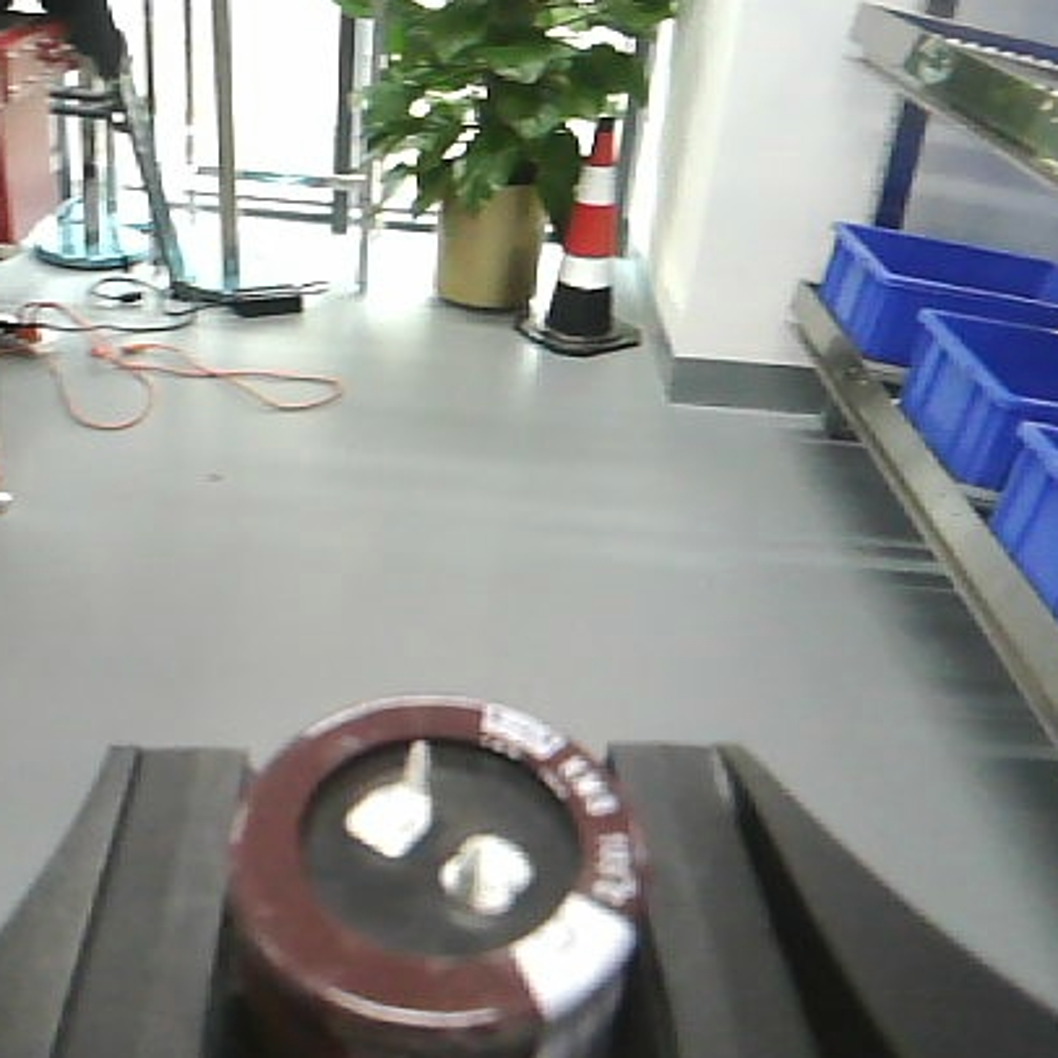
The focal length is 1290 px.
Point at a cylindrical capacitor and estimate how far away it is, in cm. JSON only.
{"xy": [439, 858], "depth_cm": 9.2}
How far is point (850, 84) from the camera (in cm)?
248.1
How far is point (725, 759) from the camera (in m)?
0.116
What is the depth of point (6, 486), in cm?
234.3
